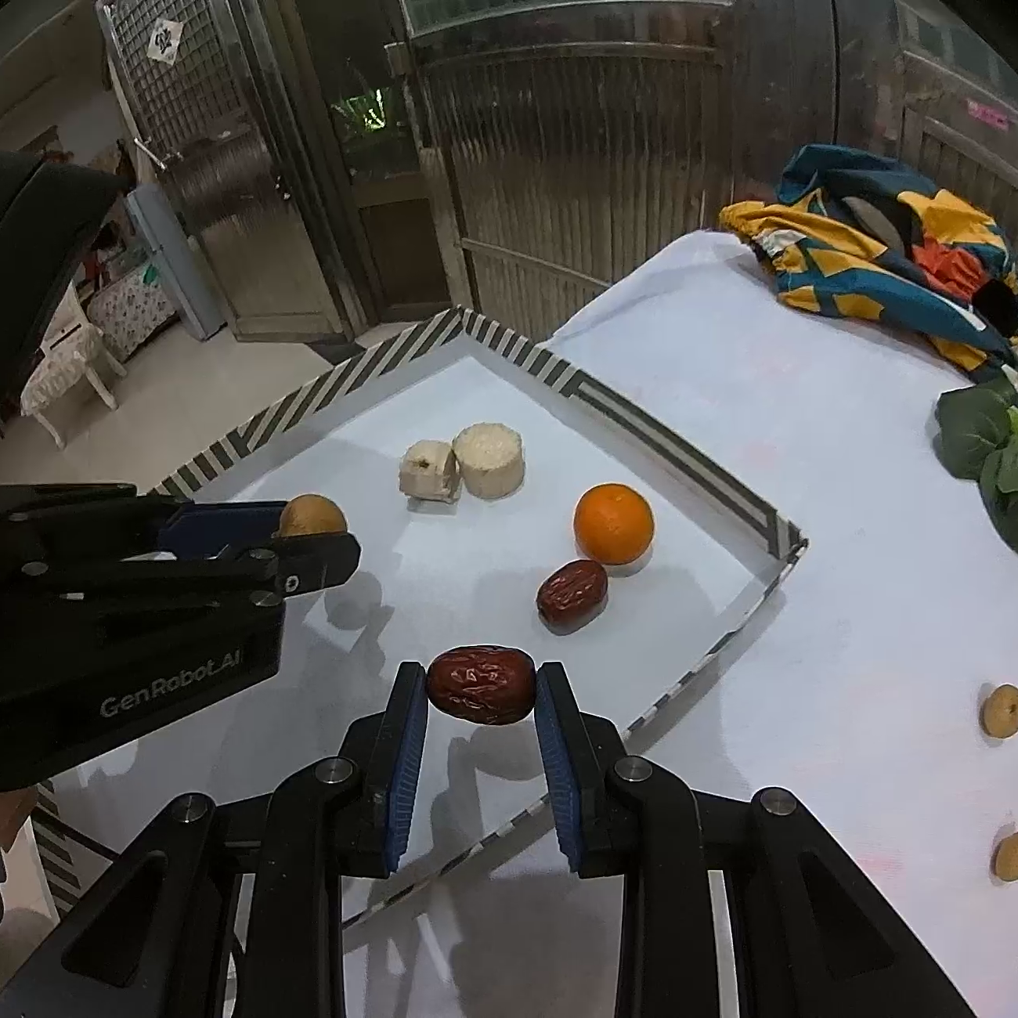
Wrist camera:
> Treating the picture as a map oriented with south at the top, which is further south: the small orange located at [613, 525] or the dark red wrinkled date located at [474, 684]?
the small orange
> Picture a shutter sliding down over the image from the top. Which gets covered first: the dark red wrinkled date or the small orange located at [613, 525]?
the small orange
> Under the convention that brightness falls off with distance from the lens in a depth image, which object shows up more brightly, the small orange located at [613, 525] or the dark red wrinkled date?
the dark red wrinkled date
